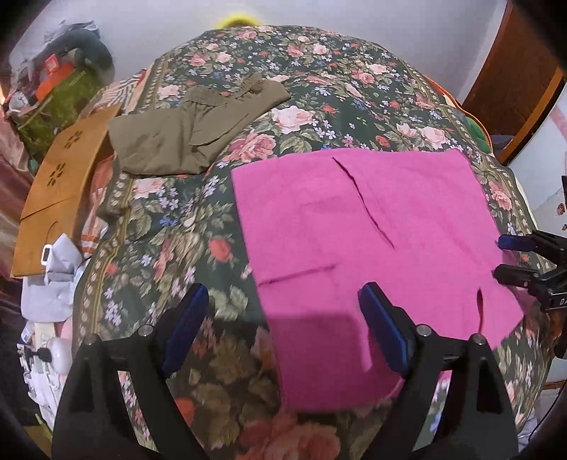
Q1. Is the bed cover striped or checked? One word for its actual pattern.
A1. Floral

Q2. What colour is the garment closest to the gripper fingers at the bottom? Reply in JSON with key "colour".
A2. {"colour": "pink"}

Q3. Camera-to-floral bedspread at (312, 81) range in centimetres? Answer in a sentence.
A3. The camera's distance to the floral bedspread at (312, 81) comes out to 31.1 cm.

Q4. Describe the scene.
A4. A bed with a flowered cover has garments spread out on it, and black gripper fingers reach in from the bottom. Various household items are cluttered along the left side, and part of another black gripper shows at the right edge.

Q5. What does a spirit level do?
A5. It shows whether a surface is perfectly horizontal or vertical.

